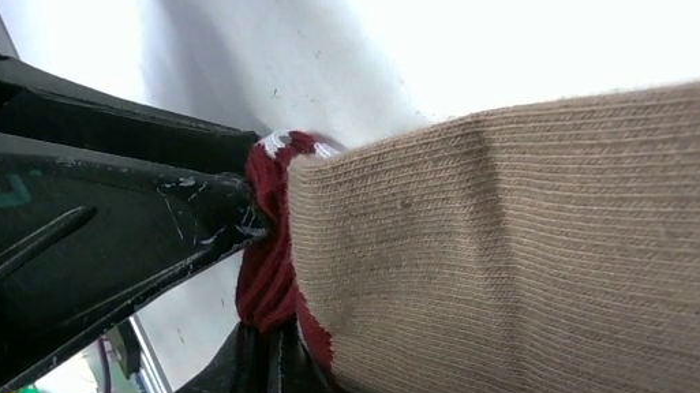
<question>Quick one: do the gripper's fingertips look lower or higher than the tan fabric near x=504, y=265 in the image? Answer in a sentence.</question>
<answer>The gripper's fingertips are lower in the image.</answer>
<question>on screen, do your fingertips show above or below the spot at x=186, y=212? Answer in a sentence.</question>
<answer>In the picture, the fingertips are below the spot at x=186, y=212.</answer>
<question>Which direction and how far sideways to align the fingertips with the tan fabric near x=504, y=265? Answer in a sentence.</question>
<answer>Measured left/right from the fingertips, the tan fabric sits 3.7 centimeters to the right.</answer>
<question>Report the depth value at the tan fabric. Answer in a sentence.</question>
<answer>From where the picture was taken, the tan fabric is about 7.7 centimeters away.</answer>
